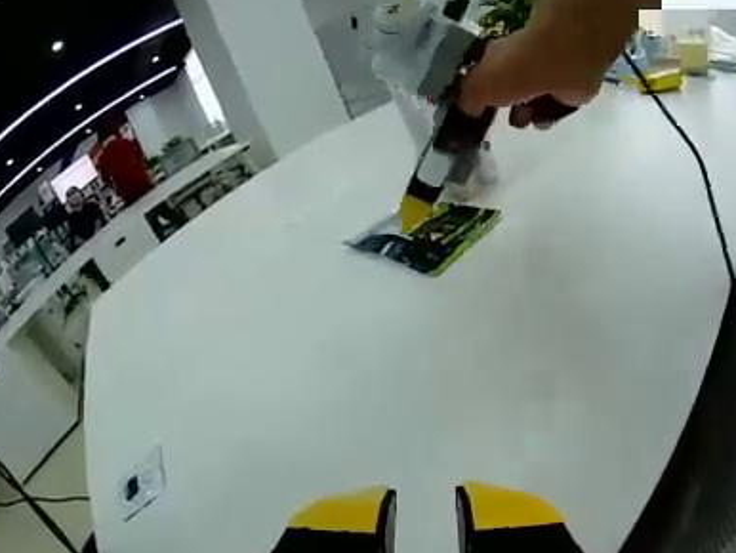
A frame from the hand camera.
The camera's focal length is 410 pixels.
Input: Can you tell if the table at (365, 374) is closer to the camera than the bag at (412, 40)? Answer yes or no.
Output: No
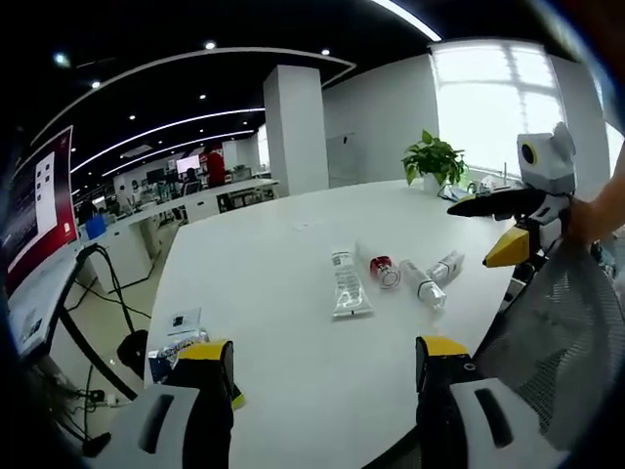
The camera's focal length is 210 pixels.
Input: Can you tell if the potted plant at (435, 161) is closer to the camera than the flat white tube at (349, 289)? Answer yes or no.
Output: No
